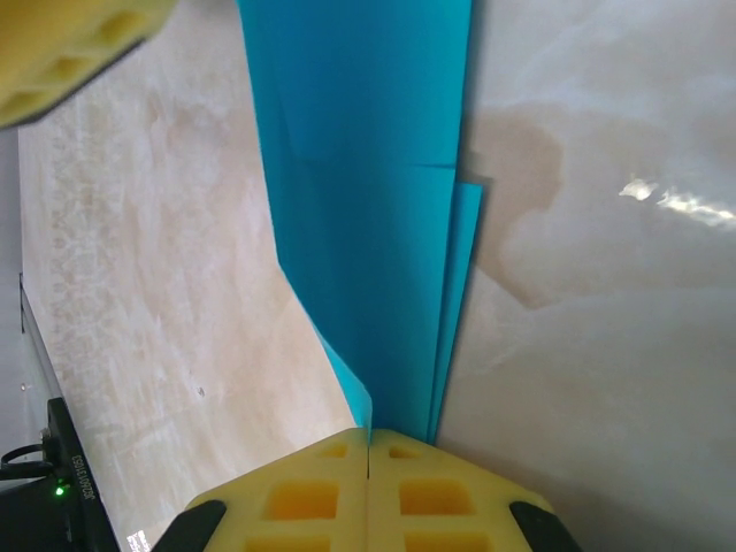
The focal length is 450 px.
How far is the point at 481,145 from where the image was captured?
0.075 m

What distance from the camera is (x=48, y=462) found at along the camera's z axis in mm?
311

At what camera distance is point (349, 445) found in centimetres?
8.1

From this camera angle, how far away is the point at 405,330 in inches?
3.34

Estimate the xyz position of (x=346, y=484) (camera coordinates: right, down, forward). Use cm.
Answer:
(-0.3, 3.1, 6.8)

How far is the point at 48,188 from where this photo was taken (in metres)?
0.347

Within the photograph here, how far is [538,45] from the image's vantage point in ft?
0.218

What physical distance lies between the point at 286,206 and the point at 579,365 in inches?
2.67

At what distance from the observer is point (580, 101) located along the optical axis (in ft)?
0.207

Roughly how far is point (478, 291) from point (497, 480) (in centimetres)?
3.0

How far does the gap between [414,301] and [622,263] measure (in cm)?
3.5

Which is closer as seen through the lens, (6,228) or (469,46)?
(469,46)

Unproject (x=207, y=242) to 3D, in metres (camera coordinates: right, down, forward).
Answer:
(-0.054, -0.013, 0.152)

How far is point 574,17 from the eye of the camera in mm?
63

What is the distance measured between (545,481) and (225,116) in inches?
4.95

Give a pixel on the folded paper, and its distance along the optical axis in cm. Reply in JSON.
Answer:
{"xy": [368, 173], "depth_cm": 8.6}

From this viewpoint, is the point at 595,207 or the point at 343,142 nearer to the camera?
the point at 595,207

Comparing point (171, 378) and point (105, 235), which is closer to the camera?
point (171, 378)
